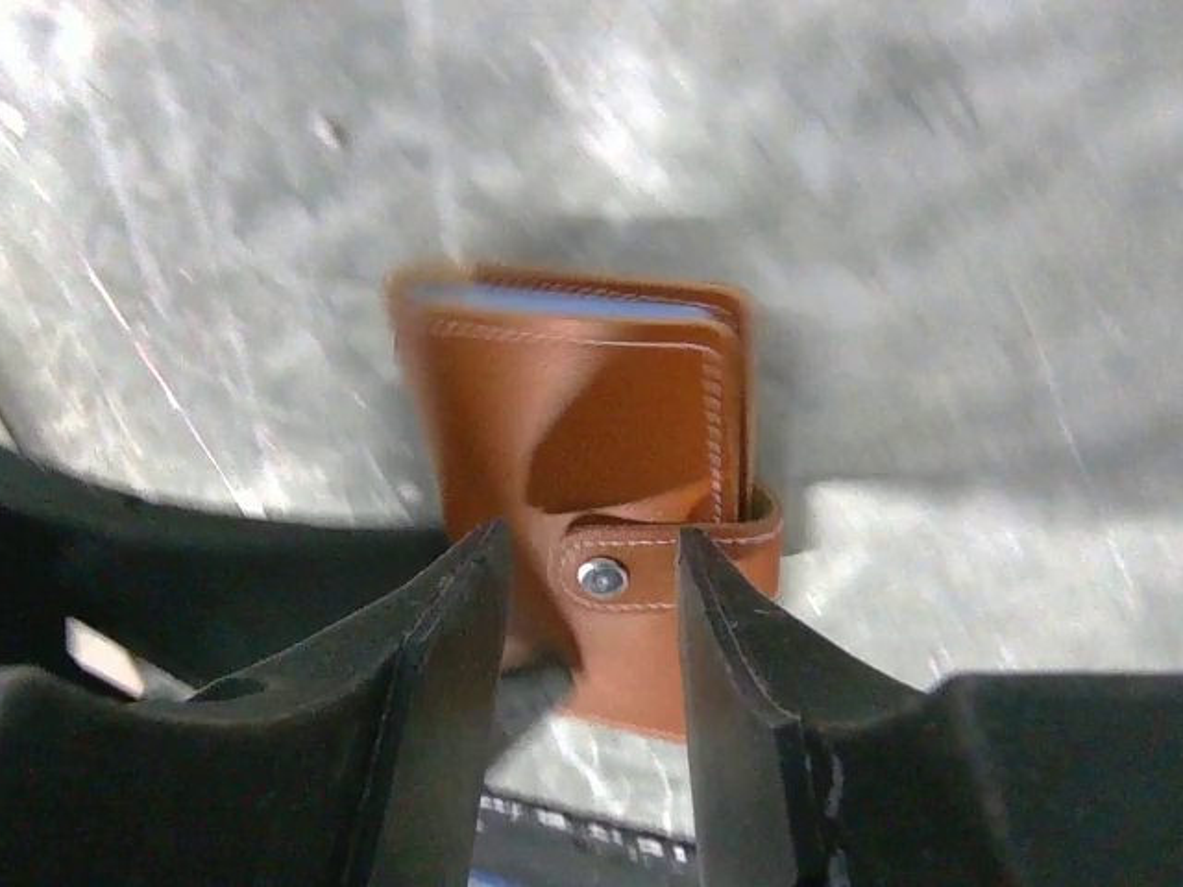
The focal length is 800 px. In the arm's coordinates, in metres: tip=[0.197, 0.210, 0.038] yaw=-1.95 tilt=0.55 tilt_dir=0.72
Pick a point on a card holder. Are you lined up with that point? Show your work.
Card holder: pixel (581, 405)
Spot straight below the gripper: (611, 514)
Offset right in the picture ≈ -0.008 m
Offset up in the picture ≈ 0.022 m
Picture right, in the arm's axes = (cos(yaw), sin(yaw)) = (cos(-1.95), sin(-1.95)) = (-0.370, -0.929)
Picture up, in the arm's axes = (-sin(yaw), cos(yaw)) = (0.929, -0.370)
Move = offset right × picture right + offset up × picture up = -0.008 × (-0.370, -0.929) + 0.022 × (0.929, -0.370) = (0.023, -0.001) m
New position = tip + move = (0.197, 0.210) + (0.023, -0.001) = (0.220, 0.209) m
Distance to move = √(0.023² + (-0.001)²) = 0.023 m
Lined up (within 0.02 m)? 0.023 ≥ 0.02, so no
